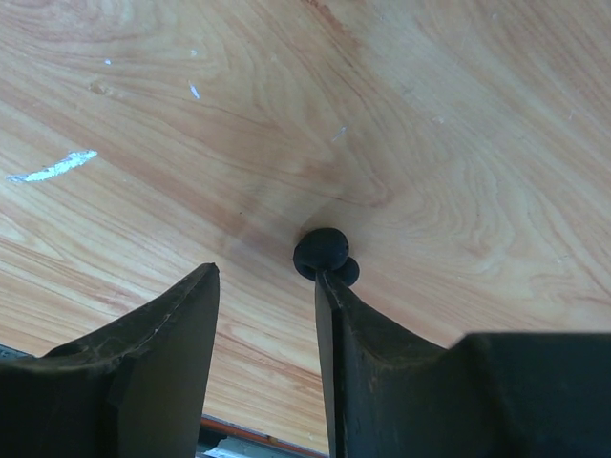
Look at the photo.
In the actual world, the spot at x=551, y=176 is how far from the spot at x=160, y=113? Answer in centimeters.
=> 13.1 centimeters
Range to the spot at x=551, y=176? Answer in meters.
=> 0.144 meters
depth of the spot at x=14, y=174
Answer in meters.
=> 0.130 meters
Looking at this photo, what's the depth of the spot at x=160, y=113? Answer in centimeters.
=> 12.1 centimeters
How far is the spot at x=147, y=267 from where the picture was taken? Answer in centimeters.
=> 15.9 centimeters
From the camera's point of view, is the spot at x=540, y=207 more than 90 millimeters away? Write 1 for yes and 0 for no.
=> 1
